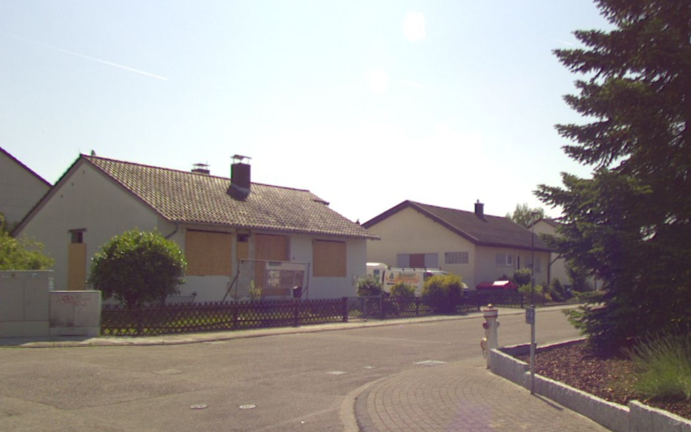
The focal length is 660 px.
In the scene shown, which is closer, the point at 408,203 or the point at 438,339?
the point at 438,339

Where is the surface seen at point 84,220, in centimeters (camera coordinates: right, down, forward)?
(-1002, 22, 2606)

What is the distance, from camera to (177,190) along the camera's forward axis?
26831 mm

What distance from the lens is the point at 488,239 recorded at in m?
41.9

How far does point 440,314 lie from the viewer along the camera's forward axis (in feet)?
91.8

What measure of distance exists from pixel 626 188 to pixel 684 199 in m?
1.21

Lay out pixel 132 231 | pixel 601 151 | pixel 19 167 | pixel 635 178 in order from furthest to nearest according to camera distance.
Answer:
pixel 19 167, pixel 132 231, pixel 601 151, pixel 635 178

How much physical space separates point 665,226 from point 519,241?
36.2 m

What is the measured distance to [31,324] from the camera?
641 inches

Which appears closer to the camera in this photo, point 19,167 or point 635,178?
point 635,178

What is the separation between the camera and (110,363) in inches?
463

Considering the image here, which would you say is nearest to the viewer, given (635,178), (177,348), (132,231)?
(635,178)

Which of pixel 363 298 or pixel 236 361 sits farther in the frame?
pixel 363 298

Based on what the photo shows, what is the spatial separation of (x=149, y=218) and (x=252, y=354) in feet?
38.9

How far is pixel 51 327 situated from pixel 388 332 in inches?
344

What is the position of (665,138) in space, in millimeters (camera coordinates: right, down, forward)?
(5324, -1246, 10654)

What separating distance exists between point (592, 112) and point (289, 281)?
13.3 meters

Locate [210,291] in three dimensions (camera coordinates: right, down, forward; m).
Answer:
(-4.98, 2.74, 24.59)

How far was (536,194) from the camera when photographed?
41.2 ft

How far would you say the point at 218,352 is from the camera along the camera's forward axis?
13373 millimetres

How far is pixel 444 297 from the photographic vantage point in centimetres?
2852

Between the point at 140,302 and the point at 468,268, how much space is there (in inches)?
996

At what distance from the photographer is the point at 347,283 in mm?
30756
